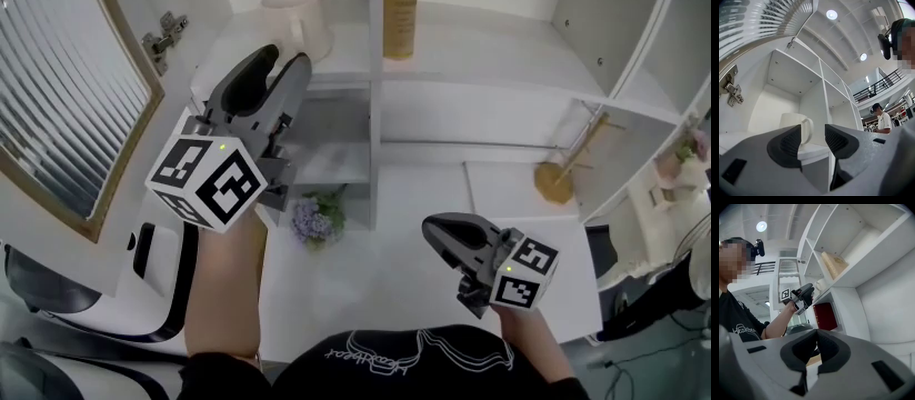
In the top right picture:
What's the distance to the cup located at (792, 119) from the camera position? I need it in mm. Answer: Approximately 136 millimeters.
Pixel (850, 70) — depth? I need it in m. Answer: Approximately 3.770 meters.
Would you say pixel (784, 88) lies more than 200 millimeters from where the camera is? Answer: Yes.
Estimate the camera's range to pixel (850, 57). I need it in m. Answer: Approximately 3.242 meters.
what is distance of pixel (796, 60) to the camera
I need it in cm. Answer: Approximately 21.8 centimeters.
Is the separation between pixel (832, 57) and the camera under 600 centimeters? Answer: Yes.
